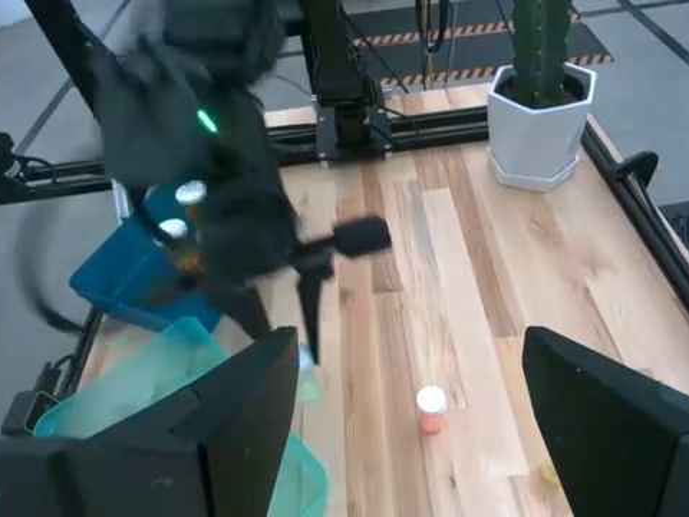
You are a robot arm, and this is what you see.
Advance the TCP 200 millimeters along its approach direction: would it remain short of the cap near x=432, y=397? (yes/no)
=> yes
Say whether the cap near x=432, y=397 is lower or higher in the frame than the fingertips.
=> lower
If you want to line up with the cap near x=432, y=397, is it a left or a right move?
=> right
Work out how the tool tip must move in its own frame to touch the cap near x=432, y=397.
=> 56 millimeters right, then 221 millimeters down, then 270 millimeters forward
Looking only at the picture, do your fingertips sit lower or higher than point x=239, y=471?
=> higher
